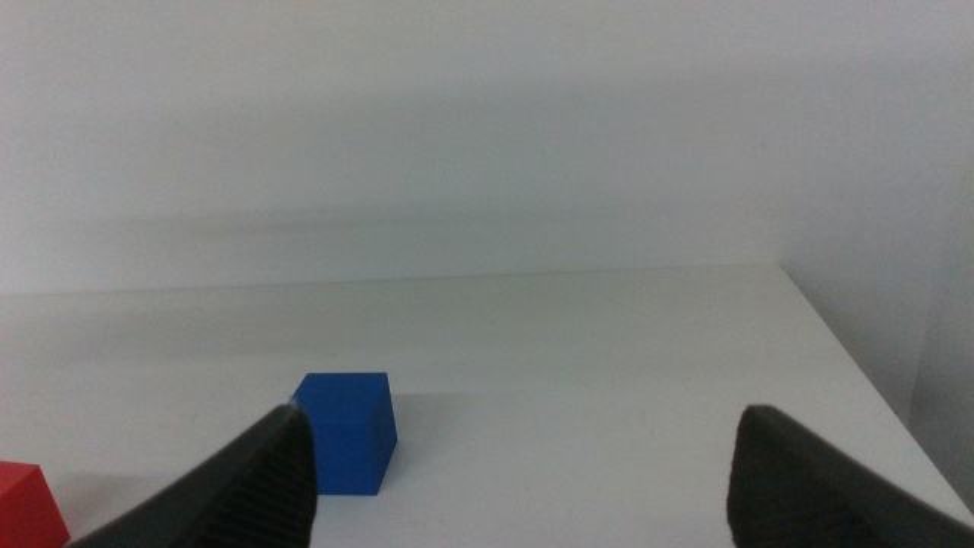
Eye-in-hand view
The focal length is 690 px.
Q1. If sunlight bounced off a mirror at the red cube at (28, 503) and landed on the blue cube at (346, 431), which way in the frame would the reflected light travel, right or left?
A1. right

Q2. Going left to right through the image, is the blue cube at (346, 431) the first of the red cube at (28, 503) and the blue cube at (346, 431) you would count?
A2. no

